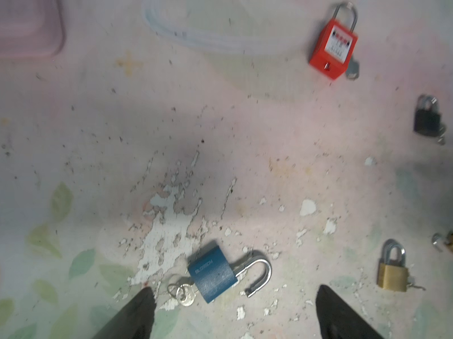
**Question:** Is the black padlock located at (428,126)'s width under 0.6in?
(a) No
(b) Yes
**Answer:** a

**Question:** ok so the red padlock located at (336,43) and the black padlock located at (428,126), which one is further away from the camera in this shot
(a) the red padlock
(b) the black padlock
**Answer:** b

**Question:** What's the biggest dimension of the black padlock located at (428,126)?
(a) 2.2in
(b) 0.6in
(c) 0.3in
(d) 1.1in
**Answer:** a

**Question:** Which is farther from the spot the photo was taken from, the blue padlock located at (213,276) or the small brass padlock located at (392,276)?
(a) the blue padlock
(b) the small brass padlock
**Answer:** b

